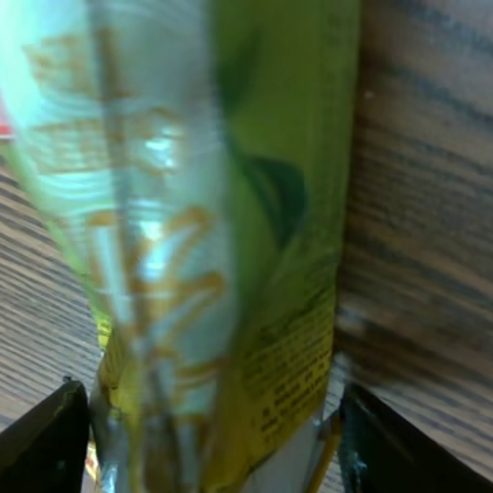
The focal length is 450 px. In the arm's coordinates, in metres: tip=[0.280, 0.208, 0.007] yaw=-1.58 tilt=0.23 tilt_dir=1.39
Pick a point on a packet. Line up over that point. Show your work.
Packet: pixel (163, 107)
Where the gripper would land: (211, 407)
Gap right in the picture ≈ -0.005 m
Gap up in the picture ≈ 0.062 m
Picture right, in the arm's axes = (cos(yaw), sin(yaw)) = (cos(-1.58), sin(-1.58)) = (-0.009, -1.000)
Picture up, in the arm's axes = (-sin(yaw), cos(yaw)) = (1.000, -0.009)
Move = gap right * picture right + gap up * picture up = -0.005 * (-0.009, -1.000) + 0.062 * (1.000, -0.009) = (0.062, 0.004) m
Goal = tip + move = (0.280, 0.208) + (0.062, 0.004) = (0.342, 0.212) m
Distance to move = sqrt(0.062^2 + 0.004^2) = 0.062 m
Lined up to begin with (within 0.02 m)? 0.062 >= 0.02, so no
